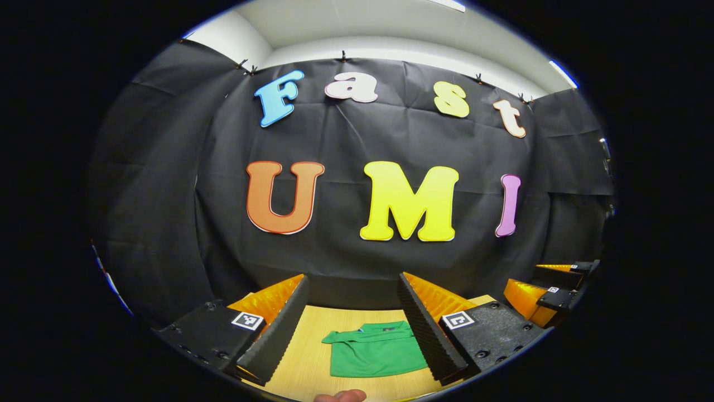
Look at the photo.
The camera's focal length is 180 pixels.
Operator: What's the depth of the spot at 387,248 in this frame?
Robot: 551 mm from the camera.
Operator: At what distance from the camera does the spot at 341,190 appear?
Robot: It's about 575 mm away.
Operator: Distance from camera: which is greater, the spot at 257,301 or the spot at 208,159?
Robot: The spot at 208,159 is deeper.
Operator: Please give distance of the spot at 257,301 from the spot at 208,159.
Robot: Around 742 mm.
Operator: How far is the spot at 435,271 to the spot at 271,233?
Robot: Roughly 588 mm in a straight line.
